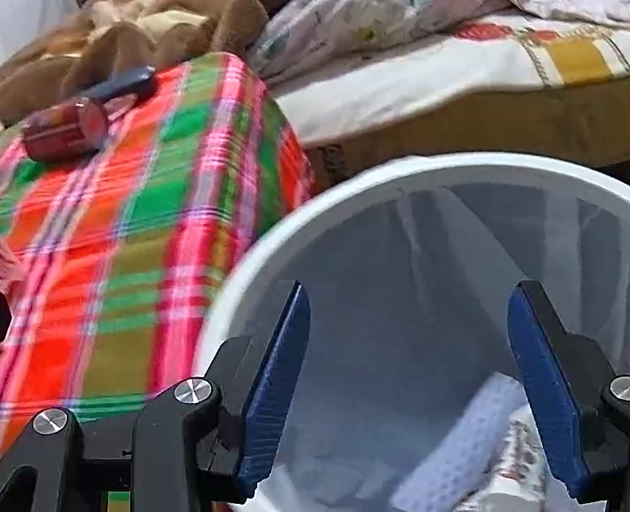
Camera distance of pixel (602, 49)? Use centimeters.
approx. 57.6 centimeters
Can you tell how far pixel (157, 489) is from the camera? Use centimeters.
approx. 6.3 centimeters
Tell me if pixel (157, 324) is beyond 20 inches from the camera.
no
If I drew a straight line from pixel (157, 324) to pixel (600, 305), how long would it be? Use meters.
approx. 0.252 meters
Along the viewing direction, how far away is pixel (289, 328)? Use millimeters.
approx. 108 millimeters
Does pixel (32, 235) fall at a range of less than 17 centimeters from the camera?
no
